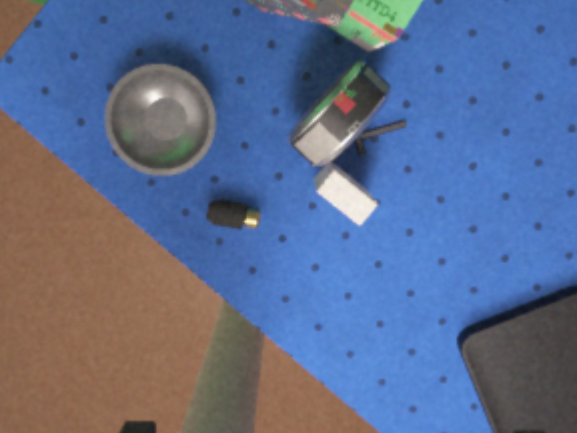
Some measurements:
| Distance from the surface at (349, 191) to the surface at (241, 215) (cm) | 9.7 |
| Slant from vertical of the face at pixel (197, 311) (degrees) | 90 |
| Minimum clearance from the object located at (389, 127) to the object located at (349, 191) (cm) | 1.9 |
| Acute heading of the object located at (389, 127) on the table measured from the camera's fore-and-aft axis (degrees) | 72 |
